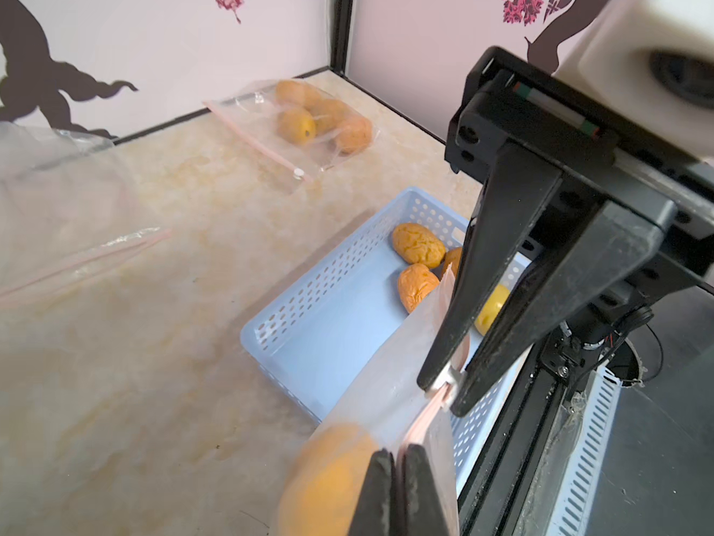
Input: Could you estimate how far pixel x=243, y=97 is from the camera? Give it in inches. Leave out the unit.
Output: 29.6
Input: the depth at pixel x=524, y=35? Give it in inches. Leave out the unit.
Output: 25.4
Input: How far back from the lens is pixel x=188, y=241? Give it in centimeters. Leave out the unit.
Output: 53.9
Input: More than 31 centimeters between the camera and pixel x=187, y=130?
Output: yes
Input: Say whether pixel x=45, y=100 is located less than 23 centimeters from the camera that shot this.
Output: no
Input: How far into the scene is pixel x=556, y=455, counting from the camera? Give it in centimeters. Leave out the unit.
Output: 42.3
